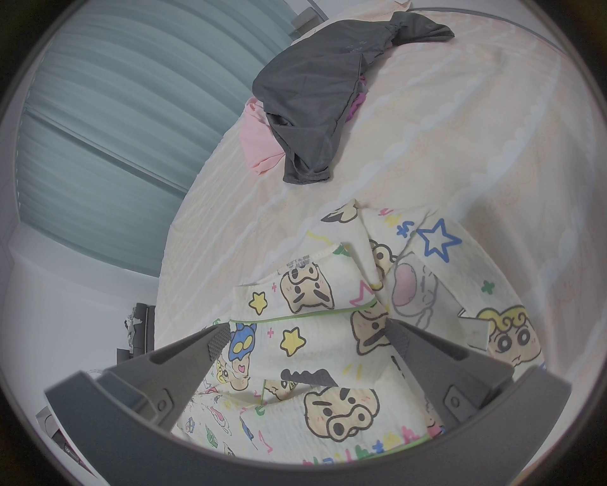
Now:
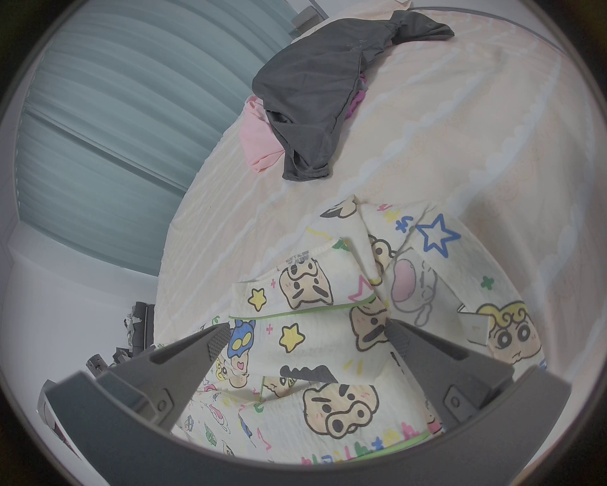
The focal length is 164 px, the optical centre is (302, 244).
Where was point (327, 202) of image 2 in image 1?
[328, 206]
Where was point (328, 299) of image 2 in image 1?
[329, 303]
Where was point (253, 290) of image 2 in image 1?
[254, 294]
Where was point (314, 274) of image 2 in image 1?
[315, 278]
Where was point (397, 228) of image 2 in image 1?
[398, 233]
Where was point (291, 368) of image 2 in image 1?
[292, 372]
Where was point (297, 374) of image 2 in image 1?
[298, 378]
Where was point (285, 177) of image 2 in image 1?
[285, 179]
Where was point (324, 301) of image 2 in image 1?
[325, 305]
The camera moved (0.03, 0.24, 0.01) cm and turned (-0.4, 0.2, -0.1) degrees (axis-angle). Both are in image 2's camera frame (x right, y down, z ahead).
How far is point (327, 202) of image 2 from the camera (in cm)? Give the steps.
Match in image 1: (328, 206)
Lens distortion: small
Without the rotation = (328, 206) rotated by (0.4, -0.2, 0.1) degrees = (328, 205)
Disparity in y = 205 - 202 = 3 px, too small to triangulate
Estimated depth: about 16.0 cm
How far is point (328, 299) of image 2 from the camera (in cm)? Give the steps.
Match in image 1: (329, 303)
Lens distortion: small
Without the rotation = (329, 303) rotated by (0.4, -0.2, 0.1) degrees = (328, 302)
Disparity in y = 302 - 299 = 3 px, too small to triangulate
Estimated depth: about 10.5 cm
